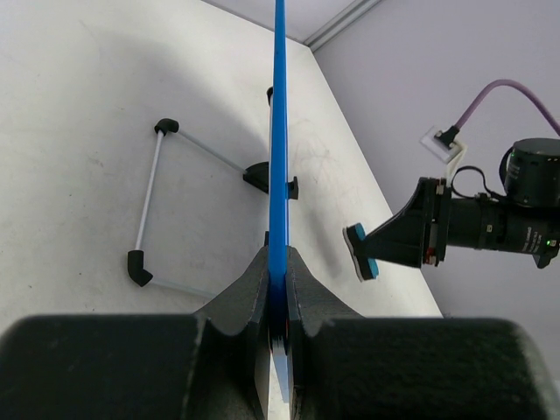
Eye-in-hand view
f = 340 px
The spot at pixel (363, 304) is how far from the spot at pixel (165, 134)? Give it in mm. Roughly 345mm.
The spot at pixel (64, 192) is how far from the spot at pixel (458, 64)? Give it in mm. Roughly 753mm.
The spot at pixel (473, 138) is how far from the spot at pixel (266, 252)? Give it in mm. Roughly 727mm.
is the spot at pixel (165, 134) nearer to camera compared to the spot at pixel (266, 252)
Reply YES or NO. NO
